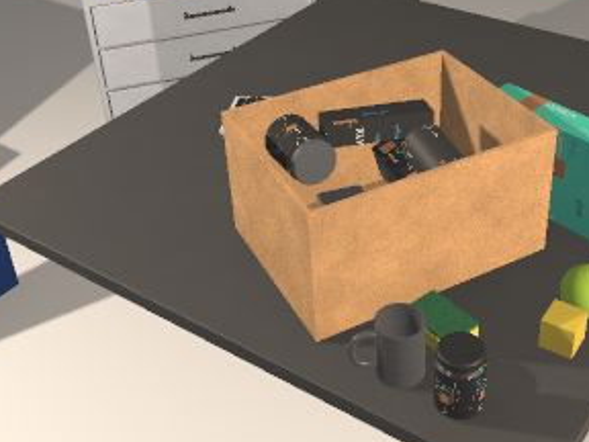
1. Can you estimate how far point (395, 27) is from the mug seen at (395, 355)?
About 1.11m.
2. Can you estimate how far the jar seen at (301, 150) is from the block seen at (563, 328)?
About 0.44m.
3. Can you estimate how far the box seen at (373, 121) is from point (283, 275)?
About 0.27m.
4. Can you estimate how far point (446, 377) is from point (497, 215)?
About 0.30m.
5. Can you estimate how far point (277, 422) is from point (397, 234)?
About 1.13m.
6. Figure out whether the mug seen at (395, 355) or the box seen at (373, 121) is nearer the camera.
The mug.
7. Point (283, 275) is how far from the camera?
About 1.30m.
